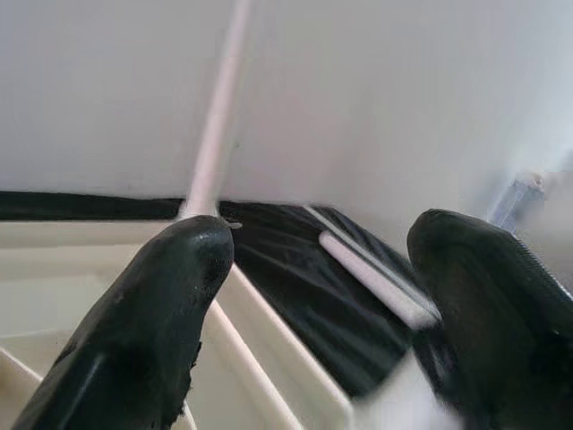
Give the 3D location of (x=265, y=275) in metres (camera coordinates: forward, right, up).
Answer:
(0.534, -0.037, -0.091)

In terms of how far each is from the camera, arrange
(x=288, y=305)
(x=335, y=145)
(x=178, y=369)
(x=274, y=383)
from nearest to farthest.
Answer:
(x=178, y=369) < (x=274, y=383) < (x=288, y=305) < (x=335, y=145)

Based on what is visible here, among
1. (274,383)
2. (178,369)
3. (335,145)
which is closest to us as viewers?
(178,369)

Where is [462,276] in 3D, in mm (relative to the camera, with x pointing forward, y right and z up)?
(75, 35, -13)

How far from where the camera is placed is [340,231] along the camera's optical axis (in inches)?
32.95

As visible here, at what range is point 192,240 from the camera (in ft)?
0.266

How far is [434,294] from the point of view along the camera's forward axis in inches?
3.45

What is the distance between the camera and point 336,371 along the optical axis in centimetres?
39.1

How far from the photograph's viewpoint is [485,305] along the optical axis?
0.222 ft

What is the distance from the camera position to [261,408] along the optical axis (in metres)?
0.296

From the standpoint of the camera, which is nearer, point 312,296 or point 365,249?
point 312,296

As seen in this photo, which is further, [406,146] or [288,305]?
[406,146]

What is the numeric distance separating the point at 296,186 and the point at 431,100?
374 millimetres

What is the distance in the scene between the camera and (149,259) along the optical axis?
7.1 centimetres

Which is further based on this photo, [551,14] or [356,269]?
[551,14]

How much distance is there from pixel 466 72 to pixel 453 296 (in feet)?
2.997

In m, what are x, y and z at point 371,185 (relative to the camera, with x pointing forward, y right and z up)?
(0.867, 0.191, 0.066)

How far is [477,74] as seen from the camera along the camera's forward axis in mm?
854

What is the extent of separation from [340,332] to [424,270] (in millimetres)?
394

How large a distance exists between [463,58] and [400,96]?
0.586 ft

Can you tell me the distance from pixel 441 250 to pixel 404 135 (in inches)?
32.05

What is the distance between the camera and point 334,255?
2.255ft
